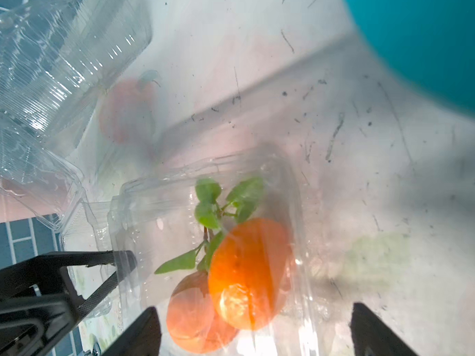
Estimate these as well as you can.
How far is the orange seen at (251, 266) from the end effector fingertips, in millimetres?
Measured from the fingertips, the orange seen at (251, 266) is 40 millimetres away.
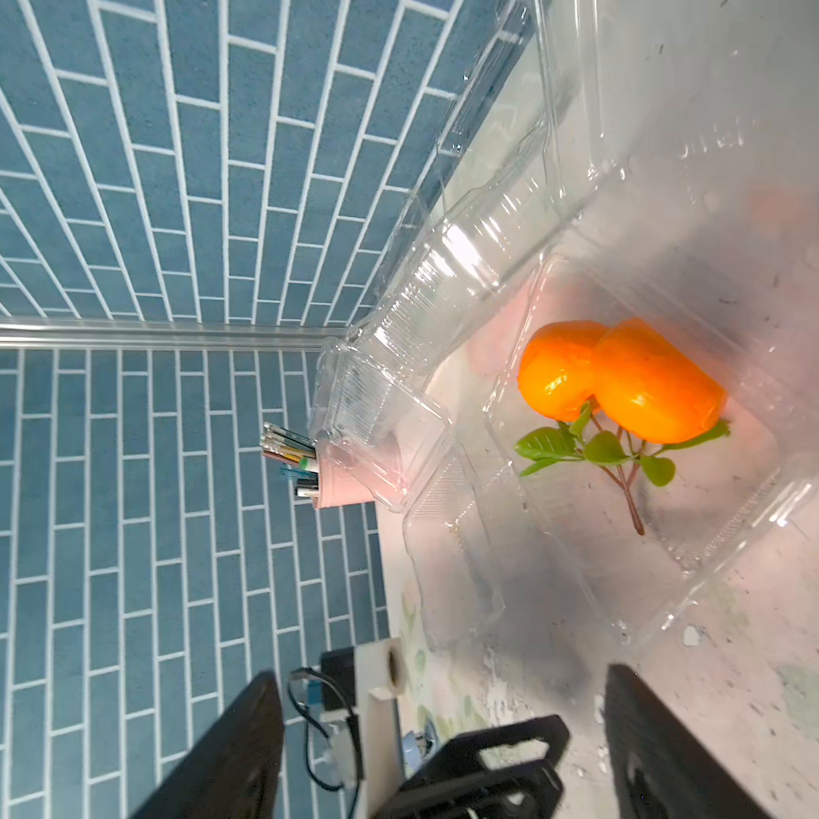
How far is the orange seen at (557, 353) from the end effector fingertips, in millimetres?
Measured from the fingertips, the orange seen at (557, 353) is 188 millimetres away.
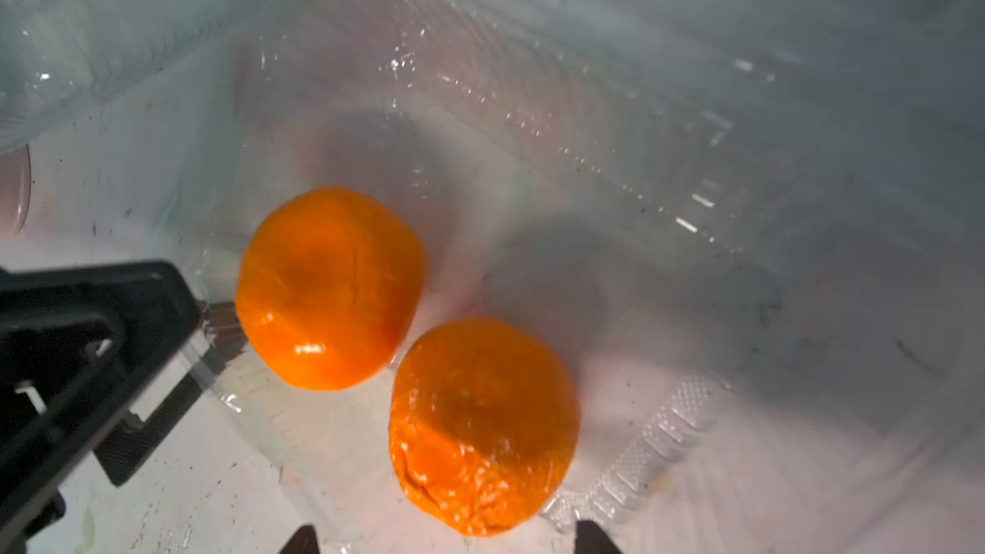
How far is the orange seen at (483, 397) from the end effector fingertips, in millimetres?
Measured from the fingertips, the orange seen at (483, 397) is 32 millimetres away.
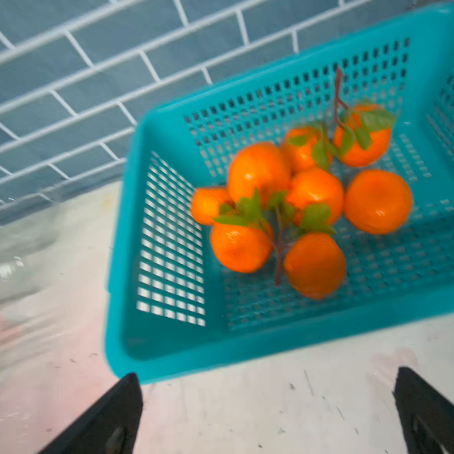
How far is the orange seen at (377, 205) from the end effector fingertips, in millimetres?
Measured from the fingertips, the orange seen at (377, 205) is 199 millimetres away.
